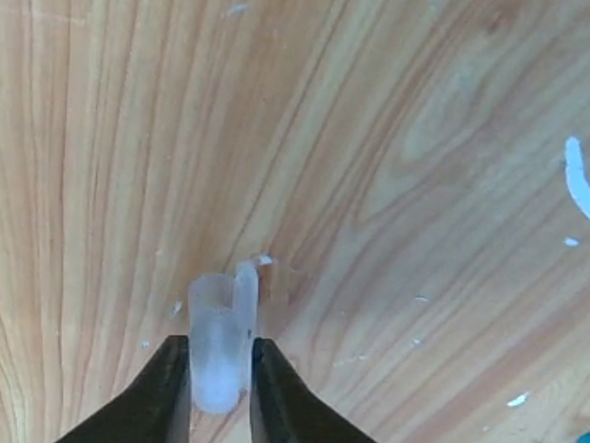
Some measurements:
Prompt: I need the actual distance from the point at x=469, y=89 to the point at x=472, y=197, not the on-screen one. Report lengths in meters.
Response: 0.024 m

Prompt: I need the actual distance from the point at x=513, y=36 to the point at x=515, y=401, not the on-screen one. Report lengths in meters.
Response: 0.108 m

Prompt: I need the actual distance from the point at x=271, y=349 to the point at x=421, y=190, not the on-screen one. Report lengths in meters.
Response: 0.043 m

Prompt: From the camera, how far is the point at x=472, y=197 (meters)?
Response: 0.125 m

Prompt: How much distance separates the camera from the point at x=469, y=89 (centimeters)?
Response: 10.8 cm

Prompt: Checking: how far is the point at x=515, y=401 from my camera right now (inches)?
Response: 7.0 in

